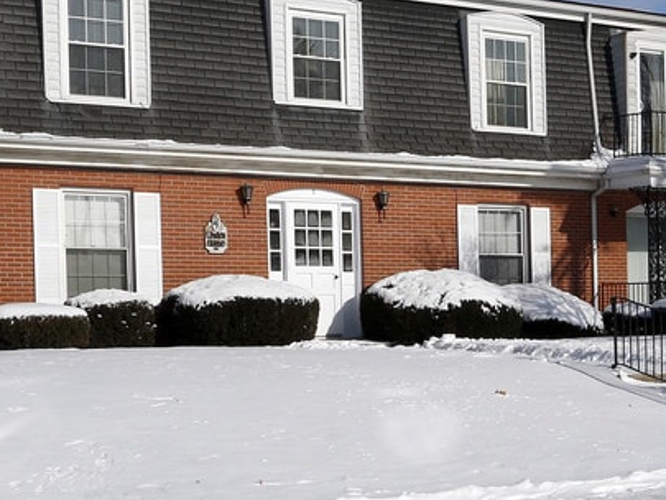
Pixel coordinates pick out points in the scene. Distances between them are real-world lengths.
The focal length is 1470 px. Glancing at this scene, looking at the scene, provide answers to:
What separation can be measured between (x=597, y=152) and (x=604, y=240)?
5.23 ft

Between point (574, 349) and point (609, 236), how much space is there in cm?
708

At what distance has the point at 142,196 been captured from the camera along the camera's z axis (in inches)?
854

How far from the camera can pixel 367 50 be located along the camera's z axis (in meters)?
23.5

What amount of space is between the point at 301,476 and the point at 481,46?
14.0m

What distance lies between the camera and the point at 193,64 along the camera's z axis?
22.1 meters

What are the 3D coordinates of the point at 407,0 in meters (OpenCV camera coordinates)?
(1.21, -4.09, 23.93)

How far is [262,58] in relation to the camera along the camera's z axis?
22.6 m

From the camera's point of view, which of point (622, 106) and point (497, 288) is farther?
point (622, 106)

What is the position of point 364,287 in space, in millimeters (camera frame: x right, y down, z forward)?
(502, 572, 23240)

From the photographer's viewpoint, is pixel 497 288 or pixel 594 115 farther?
pixel 594 115

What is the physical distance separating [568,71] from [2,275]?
10.4 m

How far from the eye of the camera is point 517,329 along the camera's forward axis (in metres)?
21.1

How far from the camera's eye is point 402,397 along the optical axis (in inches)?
573

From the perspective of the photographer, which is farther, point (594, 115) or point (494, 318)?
point (594, 115)

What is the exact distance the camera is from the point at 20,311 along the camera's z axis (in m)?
18.8

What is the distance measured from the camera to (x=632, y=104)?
84.9 ft

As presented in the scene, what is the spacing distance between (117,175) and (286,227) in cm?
282

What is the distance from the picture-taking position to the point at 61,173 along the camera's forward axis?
21.2 m

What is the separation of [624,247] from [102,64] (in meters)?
9.95

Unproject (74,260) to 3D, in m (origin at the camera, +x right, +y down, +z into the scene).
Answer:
(-3.66, 0.13, 21.46)
